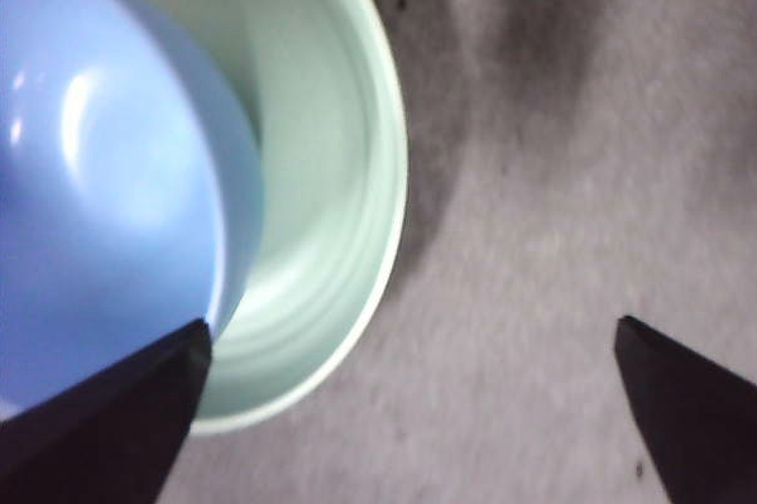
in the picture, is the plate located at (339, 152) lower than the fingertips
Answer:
No.
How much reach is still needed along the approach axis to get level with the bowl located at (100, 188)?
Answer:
The forward distance from the fingertips along the gripper's pointing direction to the bowl located at (100, 188) is 99 mm.
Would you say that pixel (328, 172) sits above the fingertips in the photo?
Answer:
Yes.
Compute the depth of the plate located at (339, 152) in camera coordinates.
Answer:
The plate located at (339, 152) is at a depth of 191 mm.
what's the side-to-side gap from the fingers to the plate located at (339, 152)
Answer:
Compared with the fingertips, the plate located at (339, 152) sits off to the side by 25 mm to the left.
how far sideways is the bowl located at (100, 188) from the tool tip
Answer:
The lateral offset of the bowl located at (100, 188) from the gripper fingertips is 118 mm to the left.
